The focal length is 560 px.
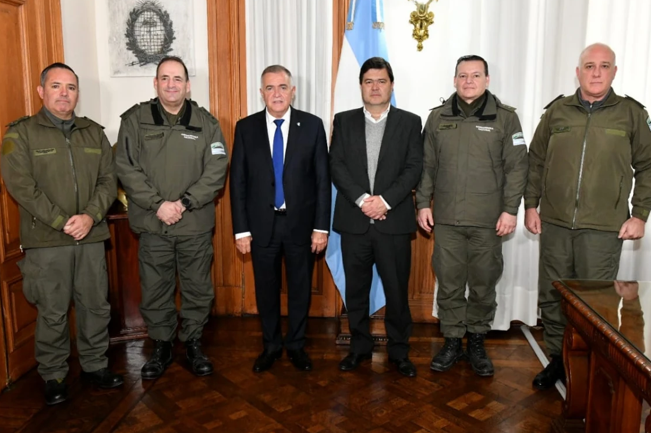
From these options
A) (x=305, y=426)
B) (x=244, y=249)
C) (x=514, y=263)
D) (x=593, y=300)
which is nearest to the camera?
(x=593, y=300)

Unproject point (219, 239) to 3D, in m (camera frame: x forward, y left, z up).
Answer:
(3.90, 0.74, -0.16)

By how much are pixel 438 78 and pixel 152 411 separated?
263 centimetres

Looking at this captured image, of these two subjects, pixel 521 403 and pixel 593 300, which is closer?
pixel 593 300

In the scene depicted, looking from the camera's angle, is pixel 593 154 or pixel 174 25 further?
pixel 174 25

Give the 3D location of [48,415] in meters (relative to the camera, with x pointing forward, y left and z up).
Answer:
(2.57, 1.28, -0.92)

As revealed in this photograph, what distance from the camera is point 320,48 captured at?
143 inches

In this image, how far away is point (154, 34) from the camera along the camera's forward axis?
3.67 meters

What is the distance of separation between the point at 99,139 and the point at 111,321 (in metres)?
1.20

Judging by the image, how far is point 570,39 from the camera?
11.0 feet

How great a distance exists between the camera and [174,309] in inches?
122

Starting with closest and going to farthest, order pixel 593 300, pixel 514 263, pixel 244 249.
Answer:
pixel 593 300 < pixel 244 249 < pixel 514 263

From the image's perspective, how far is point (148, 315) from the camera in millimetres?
3021

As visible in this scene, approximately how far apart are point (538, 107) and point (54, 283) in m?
2.92

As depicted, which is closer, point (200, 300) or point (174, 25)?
point (200, 300)

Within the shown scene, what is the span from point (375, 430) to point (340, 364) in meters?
0.66

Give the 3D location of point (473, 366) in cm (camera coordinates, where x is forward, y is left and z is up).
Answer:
(301, -80, -81)

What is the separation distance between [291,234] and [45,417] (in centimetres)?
143

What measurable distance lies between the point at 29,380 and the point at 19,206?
0.94 metres

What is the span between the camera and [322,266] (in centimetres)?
386

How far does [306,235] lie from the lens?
9.84ft

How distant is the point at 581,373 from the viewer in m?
2.25

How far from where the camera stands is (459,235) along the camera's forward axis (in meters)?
3.00
